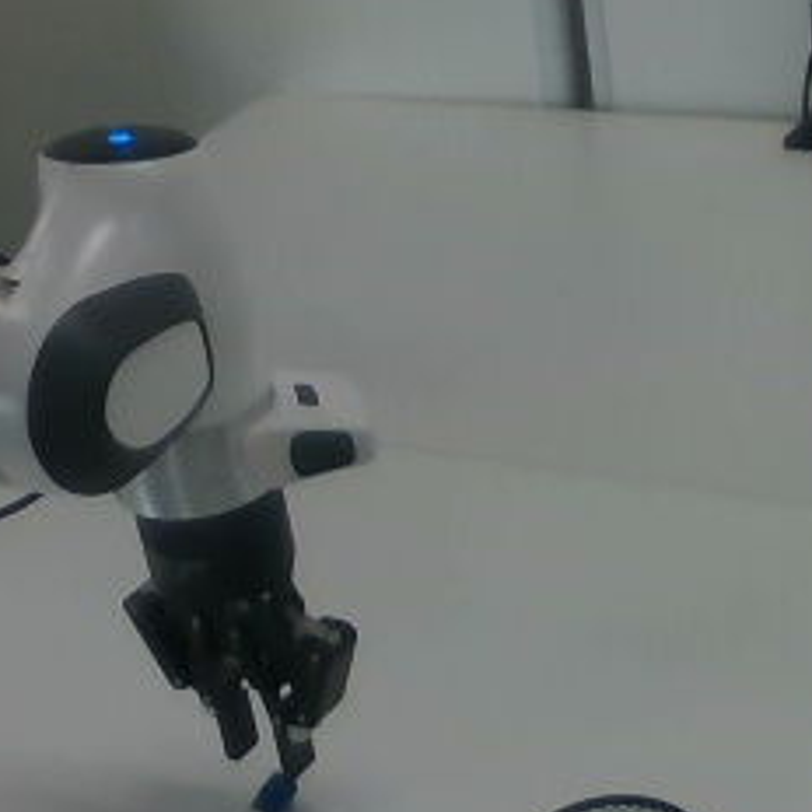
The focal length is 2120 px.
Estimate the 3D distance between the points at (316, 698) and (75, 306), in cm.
27.0
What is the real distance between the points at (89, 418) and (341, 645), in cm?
22.4
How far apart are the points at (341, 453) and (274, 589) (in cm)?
8.2
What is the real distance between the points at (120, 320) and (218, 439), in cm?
11.0
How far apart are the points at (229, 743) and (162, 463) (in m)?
0.21
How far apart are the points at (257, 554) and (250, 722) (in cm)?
14.4
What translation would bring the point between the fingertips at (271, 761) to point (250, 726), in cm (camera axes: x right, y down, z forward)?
-1.2, -1.9, 0.5
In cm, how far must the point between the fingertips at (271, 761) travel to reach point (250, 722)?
2.4
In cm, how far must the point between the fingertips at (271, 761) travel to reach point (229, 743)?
2.5
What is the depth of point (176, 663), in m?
1.13
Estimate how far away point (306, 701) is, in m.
1.09
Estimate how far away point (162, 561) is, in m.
1.05
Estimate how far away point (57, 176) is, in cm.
93.1
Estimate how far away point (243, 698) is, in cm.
114.7
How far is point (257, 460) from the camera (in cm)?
101.3
